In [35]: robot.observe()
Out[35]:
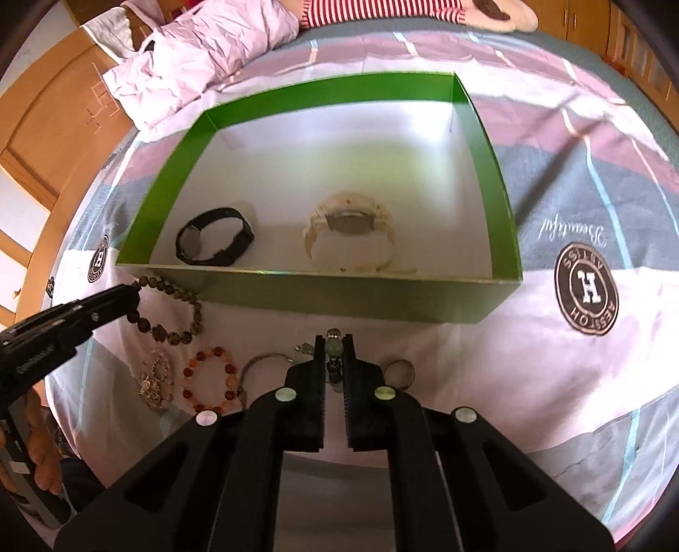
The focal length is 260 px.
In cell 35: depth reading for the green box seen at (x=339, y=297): 13.7 centimeters
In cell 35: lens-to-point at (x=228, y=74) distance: 47.0 centimeters
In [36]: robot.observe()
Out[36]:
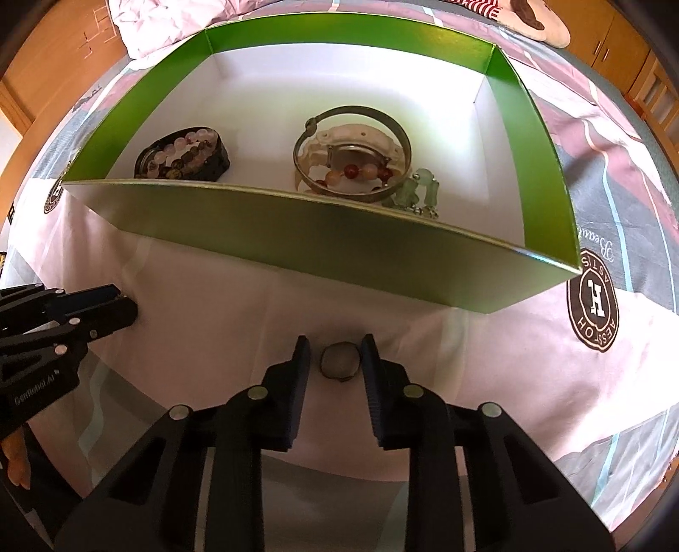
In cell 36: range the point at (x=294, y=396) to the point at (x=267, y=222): 6.0 centimeters
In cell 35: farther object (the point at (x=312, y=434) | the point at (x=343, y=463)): The point at (x=343, y=463)
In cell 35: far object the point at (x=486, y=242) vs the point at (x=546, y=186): The point at (x=546, y=186)
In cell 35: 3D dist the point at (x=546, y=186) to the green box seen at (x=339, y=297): 22.2 centimeters
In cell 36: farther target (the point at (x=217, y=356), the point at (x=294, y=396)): The point at (x=217, y=356)
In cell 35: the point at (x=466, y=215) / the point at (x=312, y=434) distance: 19.0 centimeters
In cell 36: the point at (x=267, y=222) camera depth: 8.9 centimeters
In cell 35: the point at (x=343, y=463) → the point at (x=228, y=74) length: 76.3 centimeters
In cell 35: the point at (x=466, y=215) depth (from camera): 18.7 centimeters
